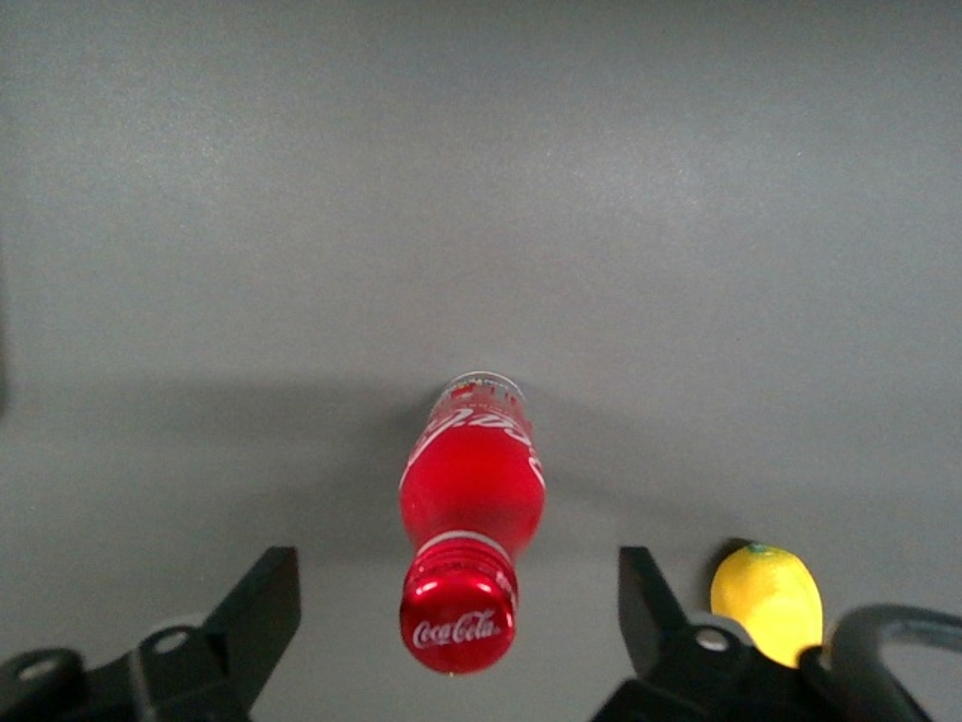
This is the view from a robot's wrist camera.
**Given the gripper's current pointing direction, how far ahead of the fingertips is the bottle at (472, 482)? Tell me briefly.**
The approach-axis offset between the TCP and the bottle at (472, 482) is 1.3 centimeters.

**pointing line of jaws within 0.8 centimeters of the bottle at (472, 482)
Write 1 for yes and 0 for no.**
0

